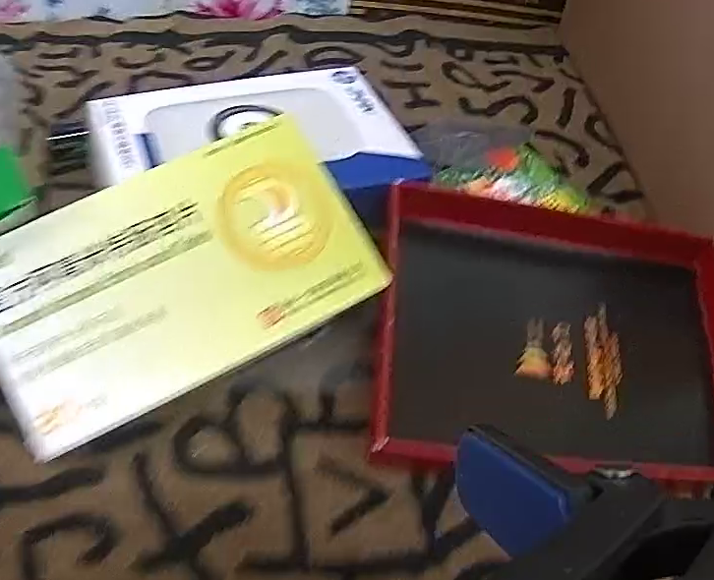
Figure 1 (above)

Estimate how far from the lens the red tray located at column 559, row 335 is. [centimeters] 25.0
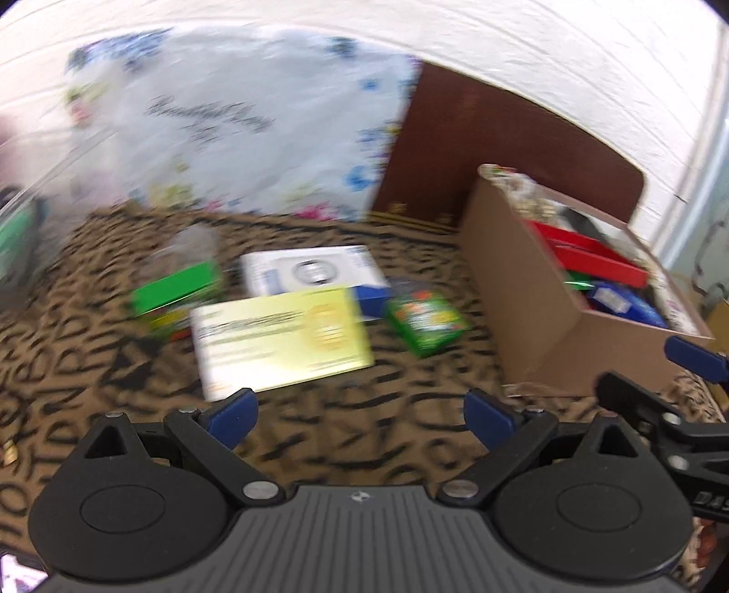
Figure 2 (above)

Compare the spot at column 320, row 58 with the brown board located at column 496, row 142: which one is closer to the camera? spot at column 320, row 58
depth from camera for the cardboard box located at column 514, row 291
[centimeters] 29.8
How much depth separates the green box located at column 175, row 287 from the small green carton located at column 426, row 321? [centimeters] 10.3
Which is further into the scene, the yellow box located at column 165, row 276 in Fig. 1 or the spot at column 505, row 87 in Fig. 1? spot at column 505, row 87 in Fig. 1
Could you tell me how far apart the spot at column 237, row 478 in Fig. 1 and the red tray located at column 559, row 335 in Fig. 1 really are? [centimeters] 12.1
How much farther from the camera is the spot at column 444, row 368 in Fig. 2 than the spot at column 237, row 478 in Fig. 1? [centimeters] 9.0
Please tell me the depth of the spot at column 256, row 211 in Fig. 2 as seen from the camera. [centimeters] 43.3
